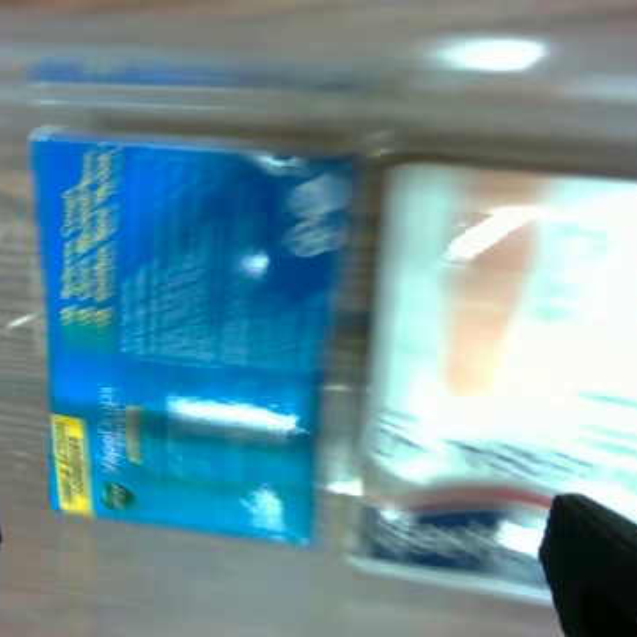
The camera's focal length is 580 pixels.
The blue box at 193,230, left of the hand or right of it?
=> left
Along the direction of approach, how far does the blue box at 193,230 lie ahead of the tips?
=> Roughly 7.2 cm.
